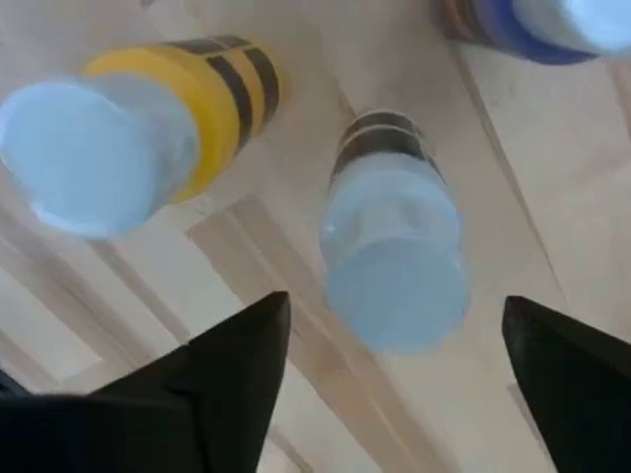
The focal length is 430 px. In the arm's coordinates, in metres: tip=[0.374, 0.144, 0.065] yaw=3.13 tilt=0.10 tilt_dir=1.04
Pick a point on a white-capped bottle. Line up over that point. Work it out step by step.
White-capped bottle: pixel (392, 250)
Where the gripper would land: (396, 204)
Offset right in the picture ≈ -0.003 m
Offset up in the picture ≈ 0.030 m, ignoring height (the point only appears below the landing spot because of the viewpoint)
Picture right, in the arm's axes = (cos(yaw), sin(yaw)) = (cos(3.13), sin(3.13)) = (-1.000, 0.012)
Picture up, in the arm's axes = (-sin(yaw), cos(yaw)) = (-0.012, -1.000)
Move = offset right × picture right + offset up × picture up = -0.003 × (-1.000, 0.012) + 0.030 × (-0.012, -1.000) = (0.003, -0.030) m
Goal = tip + move = (0.374, 0.144) + (0.003, -0.030) = (0.377, 0.114) m
Distance to move = √(0.003² + (-0.030)²) = 0.030 m
Lined up before the move (within 0.02 m)? 0.030 ≥ 0.02, so no
